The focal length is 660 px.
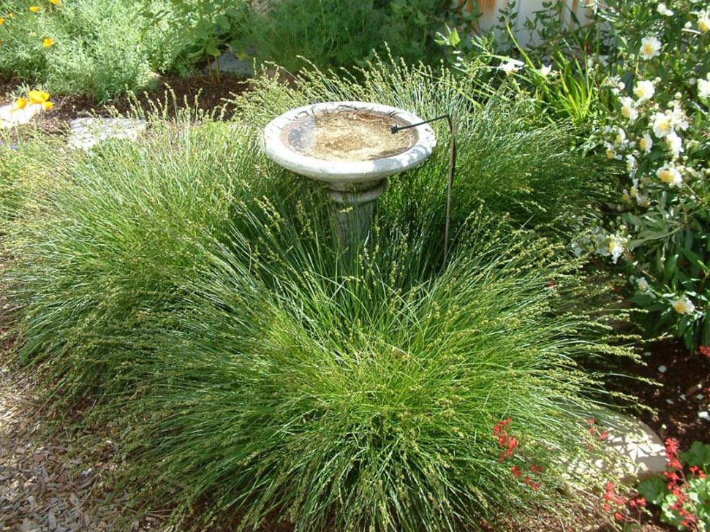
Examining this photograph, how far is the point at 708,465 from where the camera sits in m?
2.28

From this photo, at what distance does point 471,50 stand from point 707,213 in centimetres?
204

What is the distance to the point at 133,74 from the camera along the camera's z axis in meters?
5.28

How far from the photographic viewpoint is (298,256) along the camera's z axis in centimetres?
269

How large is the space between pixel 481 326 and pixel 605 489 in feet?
2.12

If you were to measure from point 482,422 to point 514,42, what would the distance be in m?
2.74

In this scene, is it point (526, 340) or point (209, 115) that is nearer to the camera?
point (526, 340)

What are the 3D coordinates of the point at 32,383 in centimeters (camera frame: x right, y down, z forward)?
(-140, 51, 284)

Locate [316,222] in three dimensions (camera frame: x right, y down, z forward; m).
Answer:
(-0.15, -0.17, 2.60)

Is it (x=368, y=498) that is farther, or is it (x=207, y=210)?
(x=207, y=210)

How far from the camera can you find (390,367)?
2.21m

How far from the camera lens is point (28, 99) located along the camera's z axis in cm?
539

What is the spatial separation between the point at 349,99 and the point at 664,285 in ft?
6.85

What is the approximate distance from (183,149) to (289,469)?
1946 millimetres

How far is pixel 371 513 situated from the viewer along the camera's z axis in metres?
2.15

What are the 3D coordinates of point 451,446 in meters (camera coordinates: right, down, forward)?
(0.30, 0.57, 2.07)

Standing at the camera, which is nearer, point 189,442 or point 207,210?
point 189,442

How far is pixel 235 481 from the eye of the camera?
219cm

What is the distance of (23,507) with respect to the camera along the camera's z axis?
237 cm

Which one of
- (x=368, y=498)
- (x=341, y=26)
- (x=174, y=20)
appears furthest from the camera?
(x=174, y=20)

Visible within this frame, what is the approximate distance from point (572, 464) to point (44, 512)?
1.86 metres

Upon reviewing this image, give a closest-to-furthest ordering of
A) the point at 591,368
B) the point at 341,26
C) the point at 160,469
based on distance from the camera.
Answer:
the point at 160,469, the point at 591,368, the point at 341,26

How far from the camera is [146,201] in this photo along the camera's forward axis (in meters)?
2.94
